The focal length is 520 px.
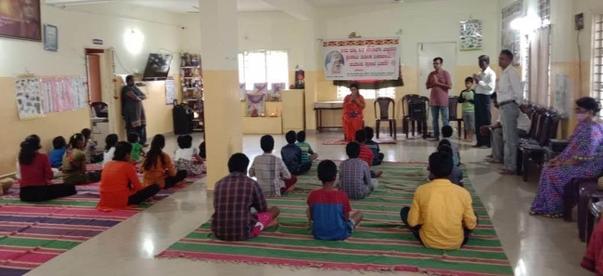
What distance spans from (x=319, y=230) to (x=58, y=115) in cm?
664

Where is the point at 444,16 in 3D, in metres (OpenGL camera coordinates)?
(3.39, 2.87, -12.32)

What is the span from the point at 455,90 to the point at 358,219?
8.41 meters

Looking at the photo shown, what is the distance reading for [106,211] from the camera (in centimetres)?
592

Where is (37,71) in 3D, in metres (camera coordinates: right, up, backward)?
(-4.45, 1.13, -8.80)

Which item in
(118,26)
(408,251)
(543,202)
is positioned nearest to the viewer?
(408,251)

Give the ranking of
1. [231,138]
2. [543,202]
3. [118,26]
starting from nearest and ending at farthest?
[543,202]
[231,138]
[118,26]

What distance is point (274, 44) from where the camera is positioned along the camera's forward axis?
13406 millimetres

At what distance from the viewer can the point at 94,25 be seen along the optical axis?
10336mm

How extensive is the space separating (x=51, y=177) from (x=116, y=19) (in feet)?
18.1

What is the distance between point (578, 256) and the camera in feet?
13.7

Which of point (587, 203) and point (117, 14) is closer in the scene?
point (587, 203)

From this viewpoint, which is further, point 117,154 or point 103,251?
point 117,154

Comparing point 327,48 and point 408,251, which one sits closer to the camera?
point 408,251

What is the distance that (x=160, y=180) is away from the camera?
6871mm

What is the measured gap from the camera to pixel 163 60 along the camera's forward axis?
41.8ft

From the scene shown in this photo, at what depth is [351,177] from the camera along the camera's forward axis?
5953 millimetres

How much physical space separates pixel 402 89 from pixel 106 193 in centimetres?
859

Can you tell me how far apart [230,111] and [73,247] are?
106 inches

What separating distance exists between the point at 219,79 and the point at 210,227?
215cm

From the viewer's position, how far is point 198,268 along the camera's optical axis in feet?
13.5

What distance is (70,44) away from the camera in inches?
380

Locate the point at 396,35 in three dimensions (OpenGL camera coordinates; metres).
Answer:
(2.29, 2.46, -12.56)
